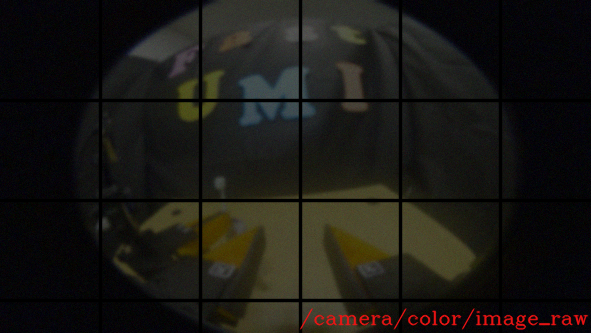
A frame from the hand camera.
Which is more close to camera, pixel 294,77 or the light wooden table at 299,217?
The light wooden table at 299,217
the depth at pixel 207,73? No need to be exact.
~57 centimeters
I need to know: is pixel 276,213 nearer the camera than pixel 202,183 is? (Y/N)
Y
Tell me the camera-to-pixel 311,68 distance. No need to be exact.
~57 centimeters
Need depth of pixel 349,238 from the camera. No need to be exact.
~11 centimeters
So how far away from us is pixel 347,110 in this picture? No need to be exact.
~61 centimeters
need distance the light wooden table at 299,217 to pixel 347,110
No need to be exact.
~55 centimeters
